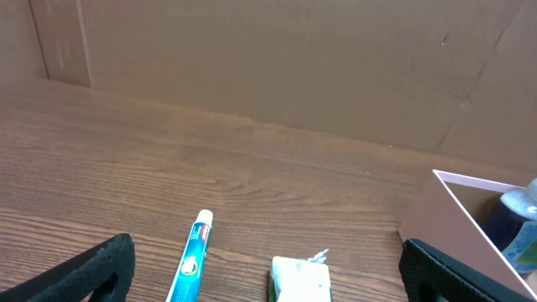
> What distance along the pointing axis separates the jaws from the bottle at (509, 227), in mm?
163
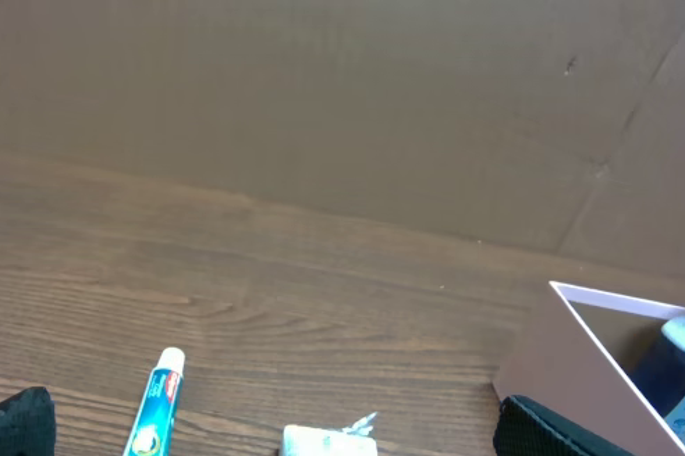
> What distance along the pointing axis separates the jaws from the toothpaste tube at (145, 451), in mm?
104
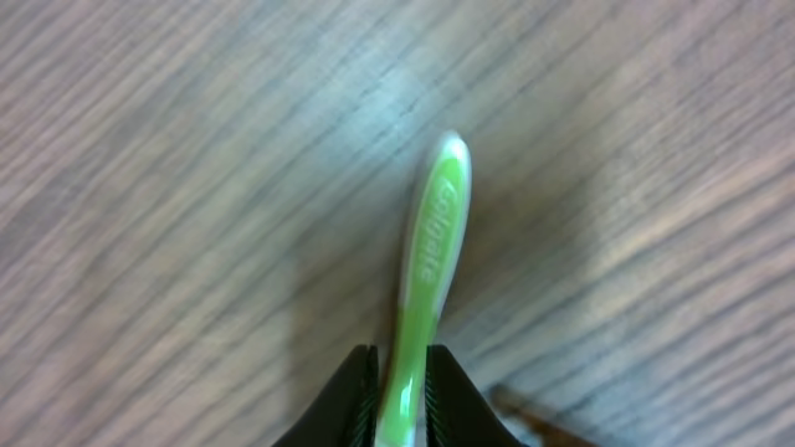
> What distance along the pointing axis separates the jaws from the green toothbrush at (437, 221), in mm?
30
